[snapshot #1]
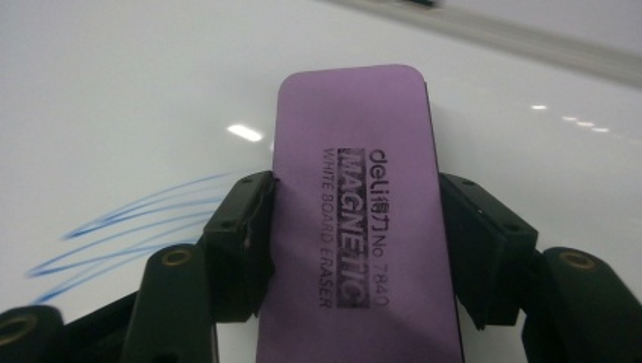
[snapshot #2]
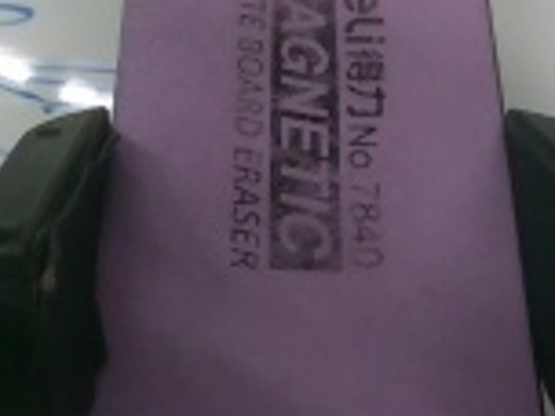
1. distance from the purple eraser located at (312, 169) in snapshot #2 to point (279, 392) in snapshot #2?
0.025 m.
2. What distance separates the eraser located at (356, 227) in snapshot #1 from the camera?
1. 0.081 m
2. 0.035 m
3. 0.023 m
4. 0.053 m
1
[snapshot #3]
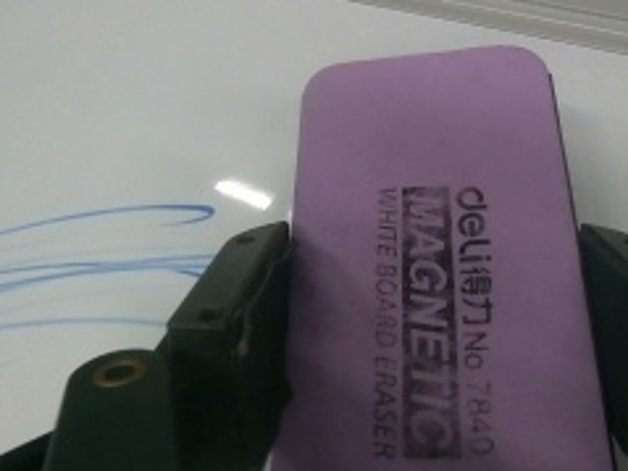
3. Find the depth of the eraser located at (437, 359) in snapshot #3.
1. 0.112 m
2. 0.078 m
2
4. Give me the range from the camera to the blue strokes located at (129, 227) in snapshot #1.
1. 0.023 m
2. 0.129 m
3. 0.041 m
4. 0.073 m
2
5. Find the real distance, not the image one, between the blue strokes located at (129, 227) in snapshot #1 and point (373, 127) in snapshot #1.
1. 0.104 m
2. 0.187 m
1
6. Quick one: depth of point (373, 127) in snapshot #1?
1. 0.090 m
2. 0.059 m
1
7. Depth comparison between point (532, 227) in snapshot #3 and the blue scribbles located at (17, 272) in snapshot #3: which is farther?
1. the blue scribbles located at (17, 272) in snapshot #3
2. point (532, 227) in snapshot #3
1
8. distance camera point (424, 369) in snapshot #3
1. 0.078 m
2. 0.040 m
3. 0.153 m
1
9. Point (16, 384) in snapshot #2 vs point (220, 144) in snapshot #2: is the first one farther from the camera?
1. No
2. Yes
1
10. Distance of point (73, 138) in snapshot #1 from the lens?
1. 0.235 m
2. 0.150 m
2
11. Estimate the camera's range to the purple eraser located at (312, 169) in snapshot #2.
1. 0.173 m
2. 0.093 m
2
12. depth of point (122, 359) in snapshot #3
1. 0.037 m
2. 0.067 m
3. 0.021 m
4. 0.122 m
2
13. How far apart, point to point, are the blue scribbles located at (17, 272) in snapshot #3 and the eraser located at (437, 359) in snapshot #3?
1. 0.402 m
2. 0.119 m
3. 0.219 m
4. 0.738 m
2
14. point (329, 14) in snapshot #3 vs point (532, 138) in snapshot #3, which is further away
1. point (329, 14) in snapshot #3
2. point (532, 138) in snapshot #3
1
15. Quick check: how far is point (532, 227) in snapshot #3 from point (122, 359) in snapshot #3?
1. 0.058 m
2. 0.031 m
1
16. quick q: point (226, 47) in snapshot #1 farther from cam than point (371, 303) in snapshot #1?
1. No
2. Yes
2
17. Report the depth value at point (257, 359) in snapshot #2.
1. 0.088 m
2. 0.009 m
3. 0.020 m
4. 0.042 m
1
